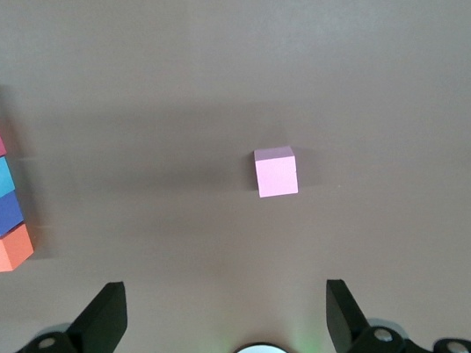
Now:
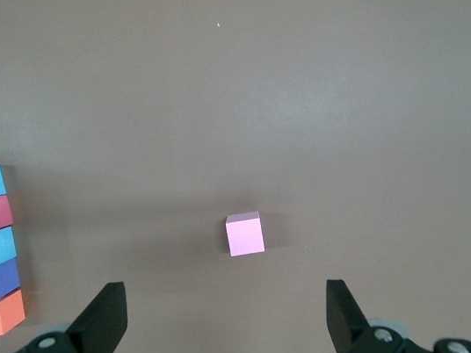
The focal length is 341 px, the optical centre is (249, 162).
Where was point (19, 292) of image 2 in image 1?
[24, 227]
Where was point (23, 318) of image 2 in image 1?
[31, 252]
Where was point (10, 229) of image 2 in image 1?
[3, 160]
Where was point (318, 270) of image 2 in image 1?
[350, 211]
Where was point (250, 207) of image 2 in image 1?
[281, 141]
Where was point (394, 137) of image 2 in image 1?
[459, 64]
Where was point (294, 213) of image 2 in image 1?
[330, 150]
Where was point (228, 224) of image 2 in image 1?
[258, 162]
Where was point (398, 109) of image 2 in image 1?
[470, 28]
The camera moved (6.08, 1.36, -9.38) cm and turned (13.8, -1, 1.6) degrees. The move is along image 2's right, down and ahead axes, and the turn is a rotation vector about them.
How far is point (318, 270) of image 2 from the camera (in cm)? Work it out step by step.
Match in image 1: (350, 211)
Lens distortion: small
Corrected for the turn = (350, 211) rotated by (-13.8, 1, -1.6) degrees = (366, 297)
Disparity in x = 366 - 318 = 48 px
Pixels from centre = 366 - 249 = 117 px
Depth = (focal length * move right - pixels from centre * move ahead) / disparity = (341 * 6.08 - 117 * (-9.38)) / 48 = (2073.28 - (-1097.46)) / 48 = 3170.74 / 48 = 66.1 cm
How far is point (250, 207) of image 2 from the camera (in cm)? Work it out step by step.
Match in image 1: (281, 141)
Lens distortion: small
Corrected for the turn = (281, 141) rotated by (-13.8, 1, -1.6) degrees = (288, 223)
Disparity in x = 288 - 250 = 38 px
Pixels from centre = 288 - 249 = 39 px
Depth = (focal length * move right - pixels from centre * move ahead) / disparity = (341 * 6.08 - 39 * (-9.38)) / 38 = (2073.28 - (-365.82)) / 38 = 2439.1 / 38 = 64.2 cm
